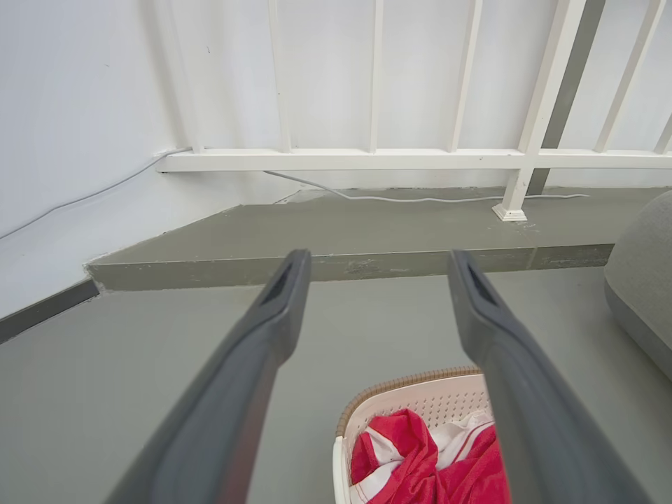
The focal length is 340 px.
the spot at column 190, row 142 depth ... 30 inches
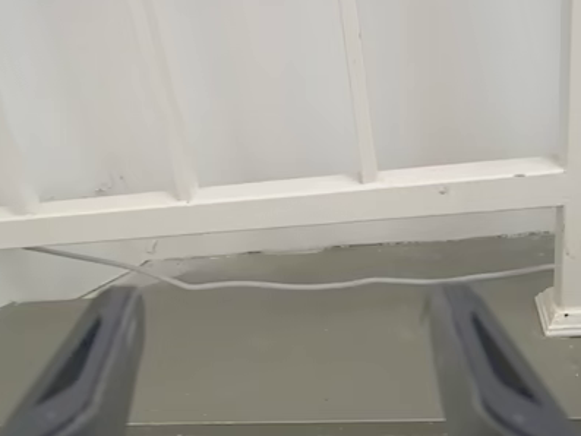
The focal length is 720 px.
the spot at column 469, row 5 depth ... 35 inches
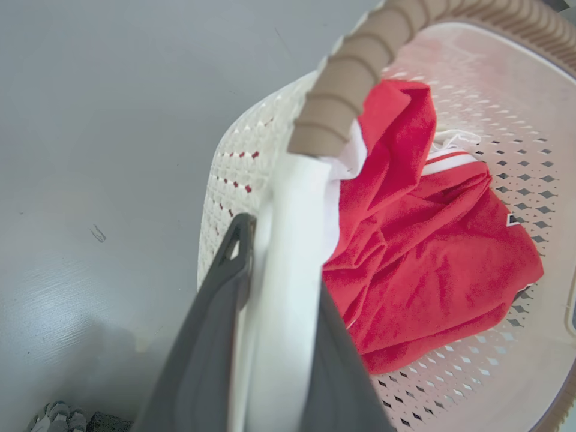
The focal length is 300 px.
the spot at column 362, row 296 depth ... 8 inches
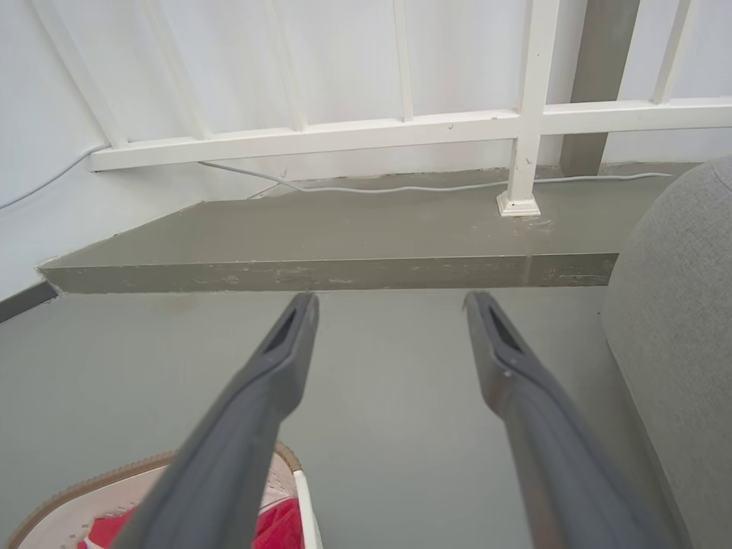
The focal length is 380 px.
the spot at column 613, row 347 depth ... 17 inches
